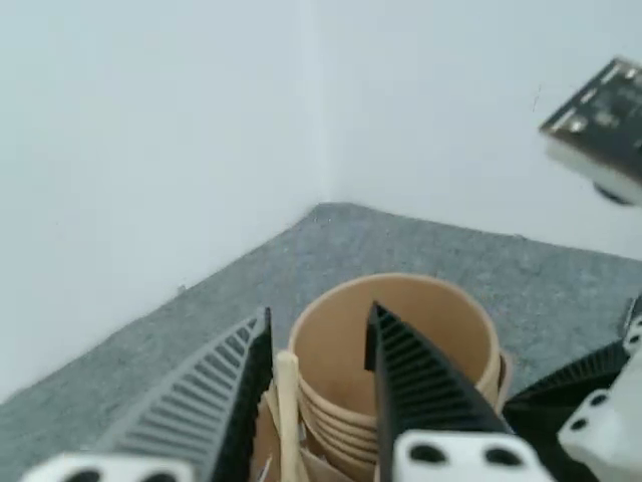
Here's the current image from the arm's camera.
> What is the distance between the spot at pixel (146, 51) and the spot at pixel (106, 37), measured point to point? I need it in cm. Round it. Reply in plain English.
Straight-line distance, the spot at pixel (146, 51) to the spot at pixel (106, 37): 4 cm.
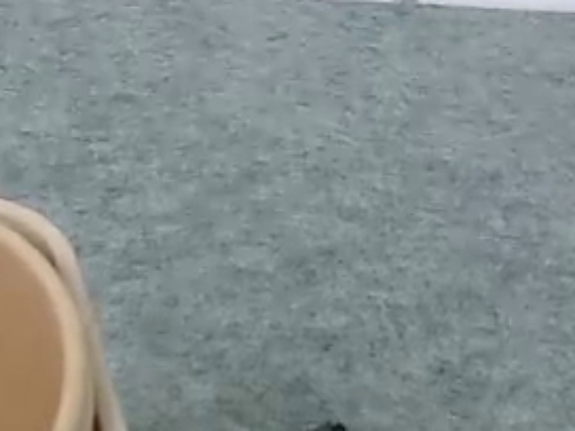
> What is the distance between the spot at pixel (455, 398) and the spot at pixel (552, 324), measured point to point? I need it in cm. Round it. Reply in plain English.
Straight-line distance, the spot at pixel (455, 398) to the spot at pixel (552, 324): 5 cm.
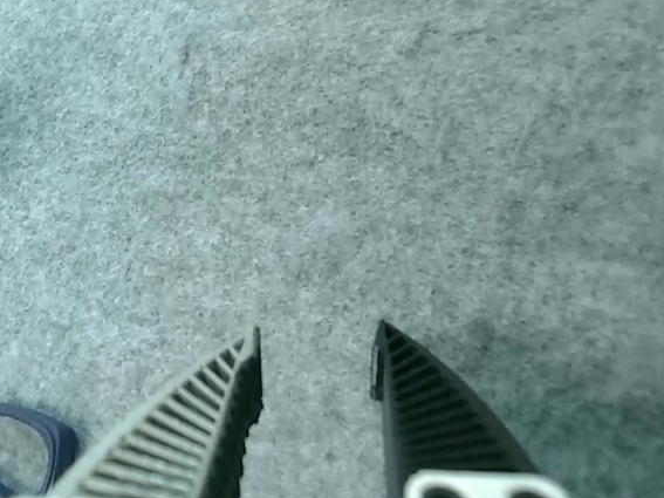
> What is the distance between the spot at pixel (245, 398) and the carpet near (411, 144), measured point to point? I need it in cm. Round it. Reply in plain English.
Straight-line distance, the spot at pixel (245, 398) to the carpet near (411, 144): 11 cm.
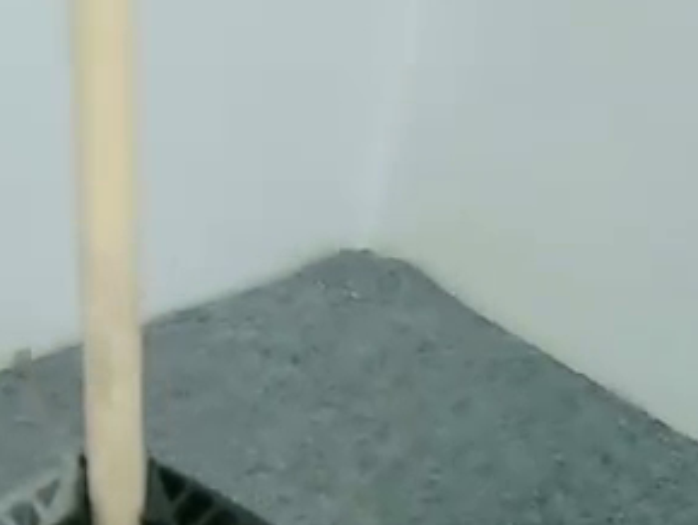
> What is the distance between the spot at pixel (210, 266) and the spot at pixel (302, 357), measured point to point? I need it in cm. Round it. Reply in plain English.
Straight-line distance, the spot at pixel (210, 266) to the spot at pixel (302, 357): 9 cm.
